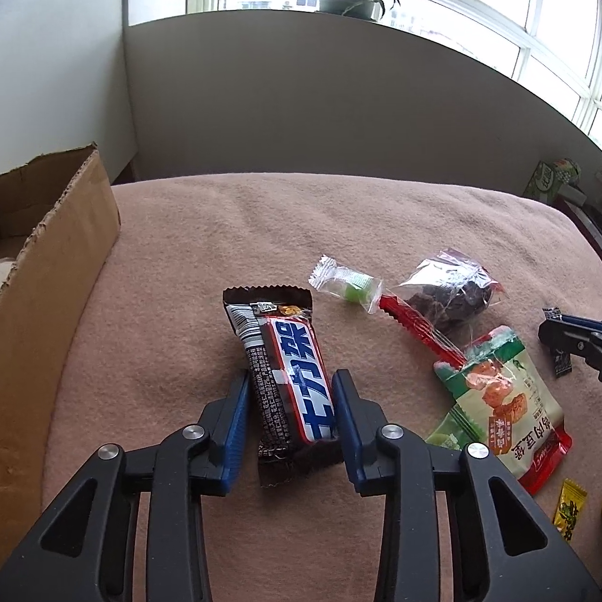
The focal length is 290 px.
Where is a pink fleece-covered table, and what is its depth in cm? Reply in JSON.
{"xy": [251, 234], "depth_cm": 17.8}
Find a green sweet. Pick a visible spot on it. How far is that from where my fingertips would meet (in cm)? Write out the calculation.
Where the fingertips would meet: pixel (291, 378), depth ≈ 13.1 cm
Green sweet: pixel (351, 289), depth ≈ 14.6 cm
Forward = object depth − fingertip depth = 14.6 − 13.1 = 1.5 cm
Right of the fingertips ≈ 3.0 cm
Down from the fingertips ≈ -4.2 cm
Distance = √(forward² + right² + down²) = √(1.5² + 3.0² + (-4.2)²) = 5.4 cm
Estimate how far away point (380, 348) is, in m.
0.137
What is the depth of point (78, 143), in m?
0.318
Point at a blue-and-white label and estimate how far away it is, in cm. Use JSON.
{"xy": [290, 370], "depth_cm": 10.8}
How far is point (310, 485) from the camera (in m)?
0.100
